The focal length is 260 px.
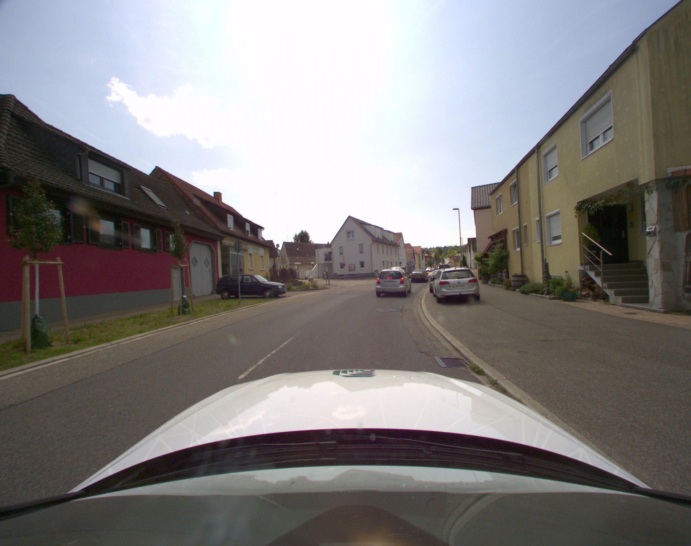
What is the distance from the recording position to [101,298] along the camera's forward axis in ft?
34.3

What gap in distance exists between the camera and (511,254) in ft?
53.3

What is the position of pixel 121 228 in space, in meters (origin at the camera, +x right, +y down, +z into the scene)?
(-10.20, -1.89, 11.53)

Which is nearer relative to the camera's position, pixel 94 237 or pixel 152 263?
pixel 94 237

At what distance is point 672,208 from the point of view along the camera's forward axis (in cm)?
626

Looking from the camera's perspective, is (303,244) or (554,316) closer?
(554,316)

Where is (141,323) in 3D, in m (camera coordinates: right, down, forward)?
(-6.43, 1.59, 7.96)

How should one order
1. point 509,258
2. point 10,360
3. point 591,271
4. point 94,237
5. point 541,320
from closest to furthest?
point 10,360 → point 541,320 → point 591,271 → point 94,237 → point 509,258

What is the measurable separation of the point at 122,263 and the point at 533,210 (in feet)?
64.1

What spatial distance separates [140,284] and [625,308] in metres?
18.5

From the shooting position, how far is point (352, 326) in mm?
7223

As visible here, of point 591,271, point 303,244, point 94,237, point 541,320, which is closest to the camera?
point 541,320

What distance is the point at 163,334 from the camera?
6.48 m

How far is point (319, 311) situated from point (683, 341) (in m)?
8.68

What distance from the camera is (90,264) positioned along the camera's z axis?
10.1m

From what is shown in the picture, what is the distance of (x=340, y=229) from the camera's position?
158 feet

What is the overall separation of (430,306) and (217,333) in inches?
296

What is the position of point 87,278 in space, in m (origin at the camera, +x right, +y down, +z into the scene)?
(-10.12, 0.27, 9.94)

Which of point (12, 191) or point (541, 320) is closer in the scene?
point (541, 320)

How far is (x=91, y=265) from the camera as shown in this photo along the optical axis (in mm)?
10070

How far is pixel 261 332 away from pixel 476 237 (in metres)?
24.0

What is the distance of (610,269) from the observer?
8563 mm

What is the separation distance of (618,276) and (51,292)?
18.6 metres
